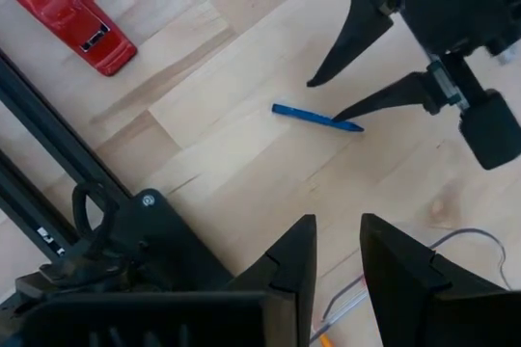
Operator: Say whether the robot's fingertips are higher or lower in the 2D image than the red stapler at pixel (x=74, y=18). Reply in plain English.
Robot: The robot's fingertips are lower in the 2D image.
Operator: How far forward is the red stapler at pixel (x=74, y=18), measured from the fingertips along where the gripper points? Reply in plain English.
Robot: 15.7 cm ahead.
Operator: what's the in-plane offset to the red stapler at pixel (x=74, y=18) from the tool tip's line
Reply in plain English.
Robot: Slide 18.3 cm left and 8.7 cm up.
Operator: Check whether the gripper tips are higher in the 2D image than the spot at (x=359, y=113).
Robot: No.
